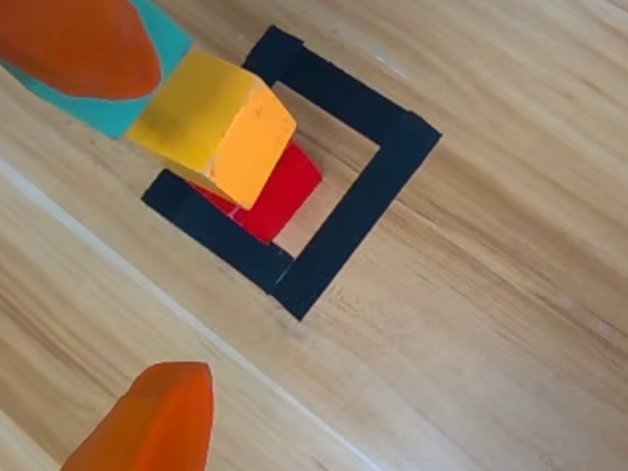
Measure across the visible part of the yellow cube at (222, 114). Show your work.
Real size ≈ 4.2 cm
Opposite edges: (186, 174), (249, 73)
Size in pixels = √((249 - 186)² + (174 - 73)²) = 119 px
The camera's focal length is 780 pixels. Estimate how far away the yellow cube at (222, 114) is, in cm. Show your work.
Distance from the camera = focal length × real size / size in pixels = 780 × 4.2 / 119 = 27.5 cm
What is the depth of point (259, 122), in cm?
28.4
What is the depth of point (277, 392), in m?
0.338
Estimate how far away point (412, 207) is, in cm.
33.8
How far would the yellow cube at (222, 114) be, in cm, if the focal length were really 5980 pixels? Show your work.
Distance from the camera = focal length × real size / size in pixels = 5980 × 4.2 / 119 = 211.1 cm
